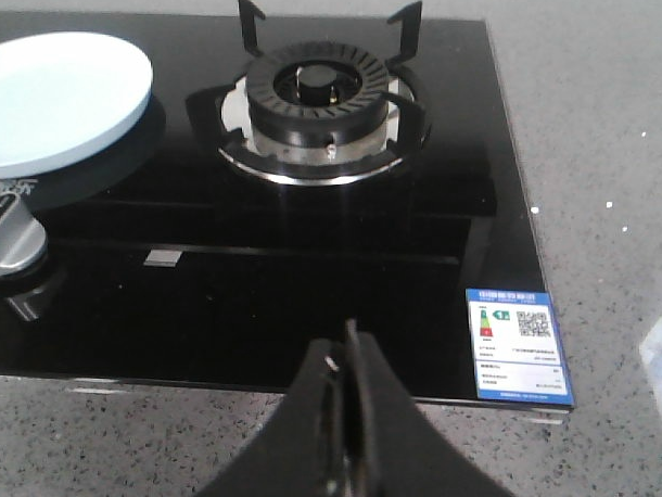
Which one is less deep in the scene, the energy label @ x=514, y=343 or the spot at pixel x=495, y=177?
Pretty sure it's the energy label @ x=514, y=343.

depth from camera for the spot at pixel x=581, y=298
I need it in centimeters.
The depth is 30.9 centimeters.

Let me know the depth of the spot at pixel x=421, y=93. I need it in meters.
Looks like 0.433 meters.

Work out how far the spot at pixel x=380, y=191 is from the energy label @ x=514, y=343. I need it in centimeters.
Straight line: 13.4 centimeters.

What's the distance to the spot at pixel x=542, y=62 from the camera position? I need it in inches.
Around 18.9 inches.

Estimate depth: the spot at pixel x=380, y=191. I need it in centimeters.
36.2 centimeters, roughly.

